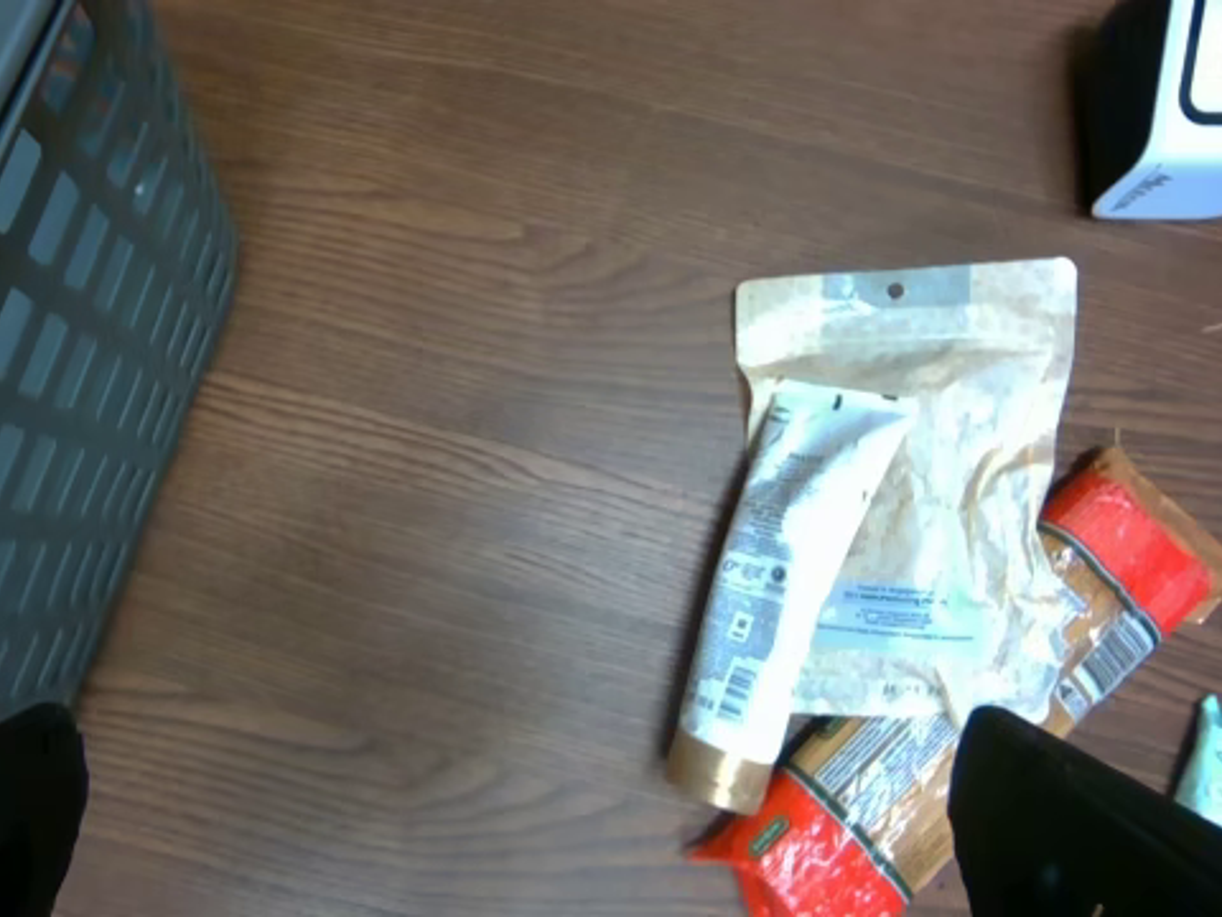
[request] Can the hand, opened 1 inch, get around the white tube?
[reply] No
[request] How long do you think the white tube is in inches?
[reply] 8 inches
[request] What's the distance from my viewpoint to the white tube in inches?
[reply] 16 inches
